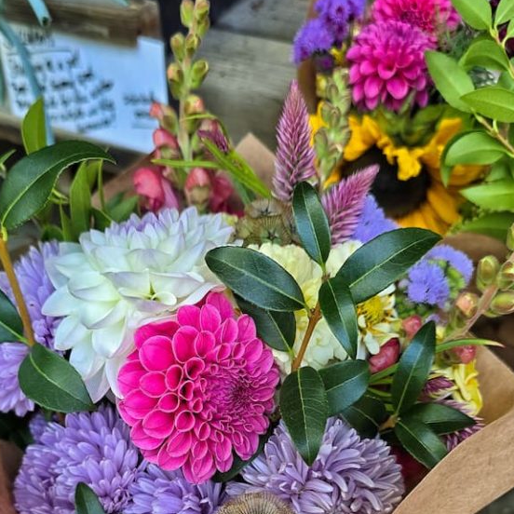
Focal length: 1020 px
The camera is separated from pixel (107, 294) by 16.6 in.
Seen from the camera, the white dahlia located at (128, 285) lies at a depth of 16.4 in.
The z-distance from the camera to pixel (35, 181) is 16.2 in.
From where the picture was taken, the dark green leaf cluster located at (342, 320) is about 15.6 in away.
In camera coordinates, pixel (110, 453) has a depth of 17.5 in.
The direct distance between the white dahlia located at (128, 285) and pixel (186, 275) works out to 1.0 in.
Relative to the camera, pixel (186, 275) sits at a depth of 16.3 in.
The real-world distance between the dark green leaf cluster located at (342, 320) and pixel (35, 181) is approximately 5.3 in.
